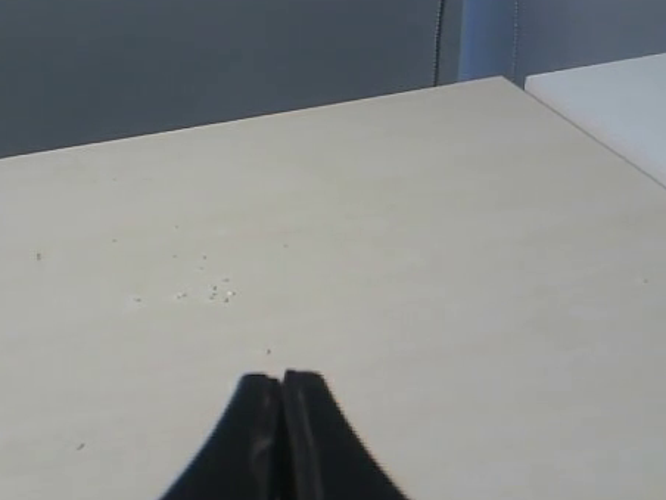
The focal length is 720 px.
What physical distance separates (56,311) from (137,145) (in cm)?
23.7

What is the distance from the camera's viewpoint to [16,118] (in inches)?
33.83

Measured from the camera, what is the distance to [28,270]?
48.9 centimetres

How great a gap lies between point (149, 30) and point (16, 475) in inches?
25.11

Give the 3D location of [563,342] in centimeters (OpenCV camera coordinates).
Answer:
(12.7, 5.1, 41.3)

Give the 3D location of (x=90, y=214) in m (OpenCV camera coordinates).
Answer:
(-0.186, -0.027, 0.549)

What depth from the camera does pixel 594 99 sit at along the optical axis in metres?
0.668

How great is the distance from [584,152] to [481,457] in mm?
326

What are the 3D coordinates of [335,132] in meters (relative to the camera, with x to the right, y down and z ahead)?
(0.002, -0.106, 0.648)

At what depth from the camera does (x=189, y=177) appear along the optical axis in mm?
591

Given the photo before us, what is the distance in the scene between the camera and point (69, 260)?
497 millimetres

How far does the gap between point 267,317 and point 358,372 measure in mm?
72

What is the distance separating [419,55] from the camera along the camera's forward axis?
3.333 ft

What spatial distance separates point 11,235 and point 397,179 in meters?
0.296

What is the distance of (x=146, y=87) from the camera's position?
2.941 ft

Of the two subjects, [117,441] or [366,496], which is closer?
[366,496]

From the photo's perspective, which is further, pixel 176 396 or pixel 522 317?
pixel 522 317

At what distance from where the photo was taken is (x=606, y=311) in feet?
1.425

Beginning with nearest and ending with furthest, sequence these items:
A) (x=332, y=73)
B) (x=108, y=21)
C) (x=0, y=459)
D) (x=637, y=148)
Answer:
(x=0, y=459) → (x=637, y=148) → (x=108, y=21) → (x=332, y=73)

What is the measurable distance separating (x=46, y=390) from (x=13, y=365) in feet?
0.109

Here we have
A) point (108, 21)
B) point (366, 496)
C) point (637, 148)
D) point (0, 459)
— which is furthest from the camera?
point (108, 21)

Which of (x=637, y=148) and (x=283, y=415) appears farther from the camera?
(x=637, y=148)

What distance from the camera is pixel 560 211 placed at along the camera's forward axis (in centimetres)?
52.3
